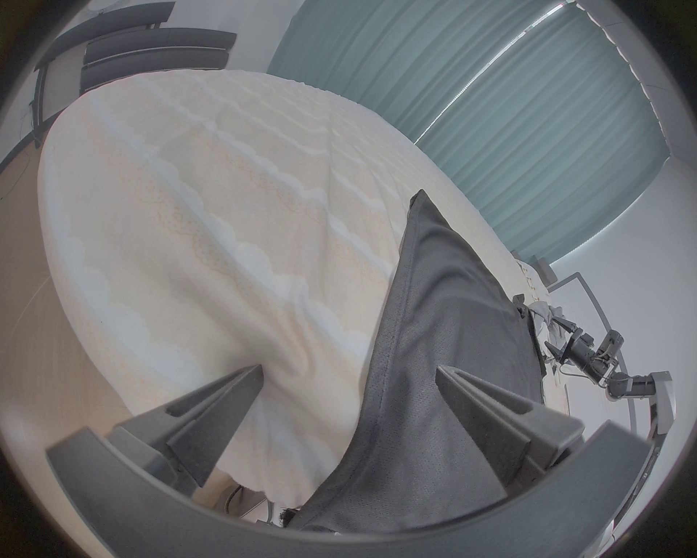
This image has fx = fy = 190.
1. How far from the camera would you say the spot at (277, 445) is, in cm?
Close to 6.4 cm.
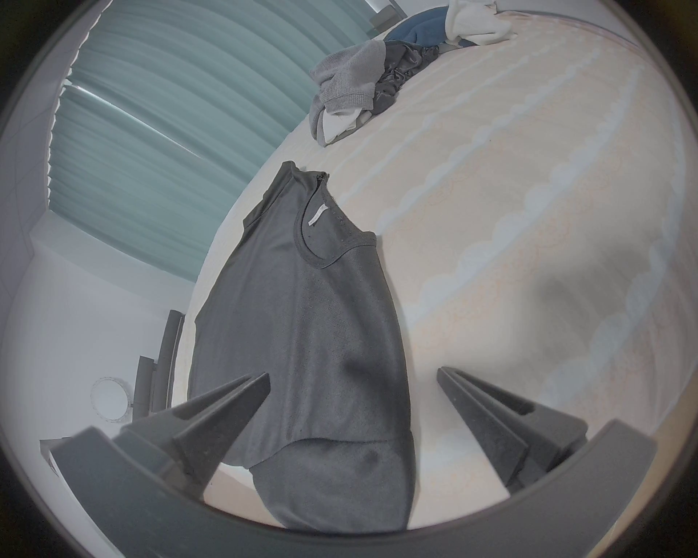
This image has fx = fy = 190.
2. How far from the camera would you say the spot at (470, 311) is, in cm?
Close to 8.8 cm.
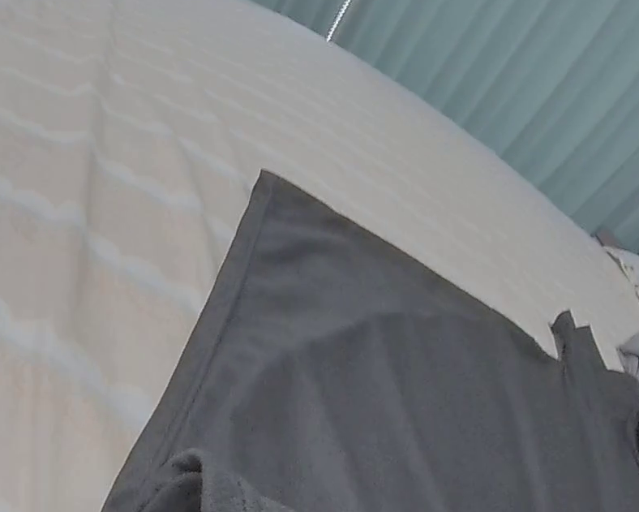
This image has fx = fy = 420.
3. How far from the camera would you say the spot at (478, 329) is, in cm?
Close to 37.2 cm.
